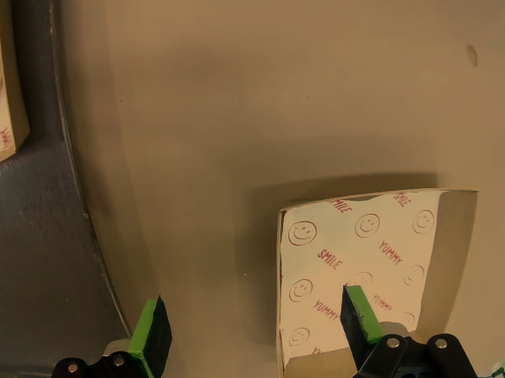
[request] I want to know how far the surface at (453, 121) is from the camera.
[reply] About 18.2 centimetres.
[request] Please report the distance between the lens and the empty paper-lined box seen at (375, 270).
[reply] About 20.8 centimetres.
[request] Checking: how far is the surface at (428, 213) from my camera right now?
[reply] About 20.0 centimetres.
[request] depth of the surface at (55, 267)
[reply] About 18.4 centimetres.
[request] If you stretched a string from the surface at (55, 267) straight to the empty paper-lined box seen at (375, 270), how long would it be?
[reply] About 22.2 centimetres.
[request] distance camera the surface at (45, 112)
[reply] About 15.6 centimetres.
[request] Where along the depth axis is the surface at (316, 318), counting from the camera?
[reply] About 21.5 centimetres.
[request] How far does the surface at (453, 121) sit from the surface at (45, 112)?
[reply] About 25.6 centimetres.
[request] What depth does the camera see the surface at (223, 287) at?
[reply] About 20.1 centimetres.
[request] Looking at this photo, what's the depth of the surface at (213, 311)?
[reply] About 20.5 centimetres.
